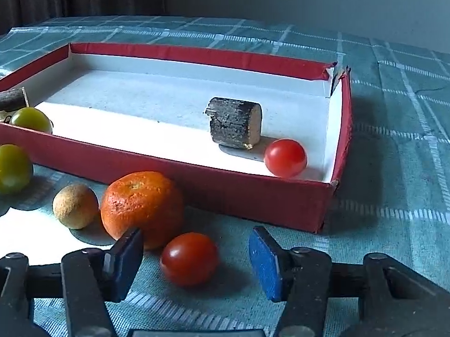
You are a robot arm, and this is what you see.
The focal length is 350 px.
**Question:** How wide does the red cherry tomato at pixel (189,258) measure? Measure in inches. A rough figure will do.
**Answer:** About 1in.

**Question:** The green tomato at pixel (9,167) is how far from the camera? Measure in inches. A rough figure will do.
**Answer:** I'd estimate 8in.

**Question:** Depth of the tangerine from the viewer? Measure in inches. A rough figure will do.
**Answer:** The camera is 7in from the tangerine.

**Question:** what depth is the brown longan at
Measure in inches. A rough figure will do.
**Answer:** About 7in.

